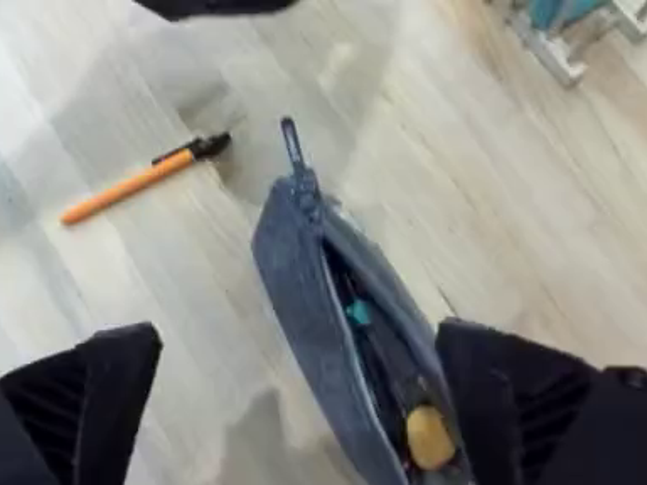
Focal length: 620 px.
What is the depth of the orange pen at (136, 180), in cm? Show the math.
Actual size ≈ 14.3 cm
Endpoints: (63, 216), (230, 135)
Apparent size = √((230 - 63)² + (216 - 135)²) = 186 px
Depth = focal length · actual size / apparent size = 620 · 14.3 / 186 = 47.7 cm
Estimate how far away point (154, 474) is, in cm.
44.5
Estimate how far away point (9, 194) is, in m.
0.487
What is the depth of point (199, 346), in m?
0.459
